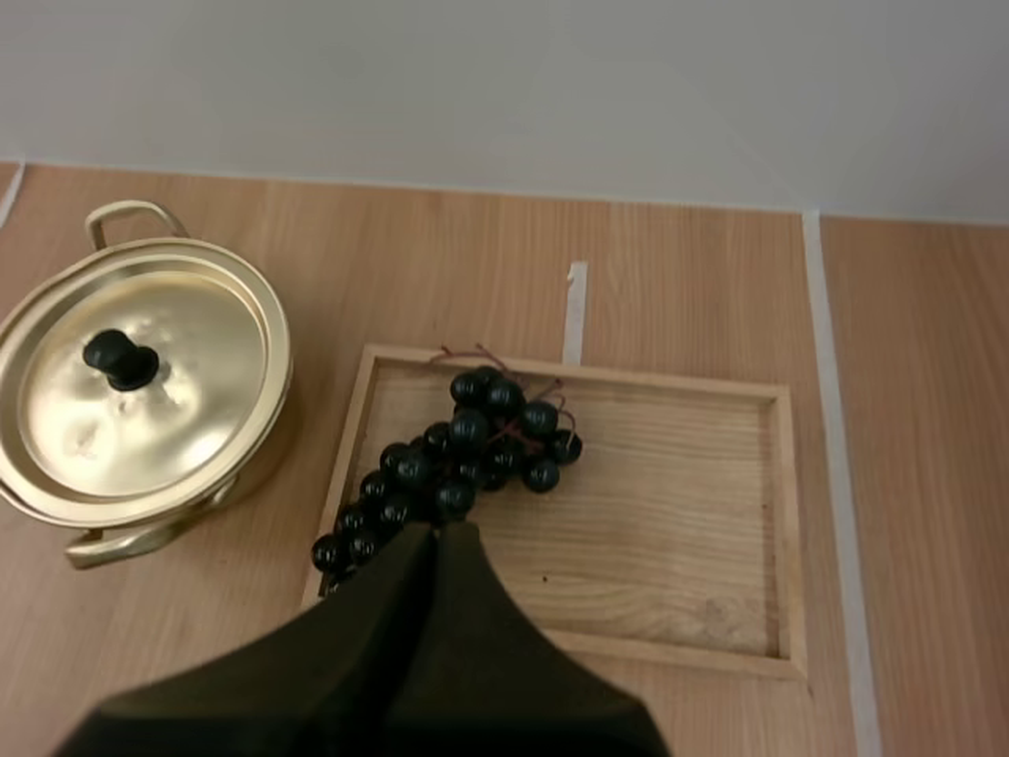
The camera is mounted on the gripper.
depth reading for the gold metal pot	12.5 inches
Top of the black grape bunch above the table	2.7 inches
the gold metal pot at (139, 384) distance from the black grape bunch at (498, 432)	7.5 inches
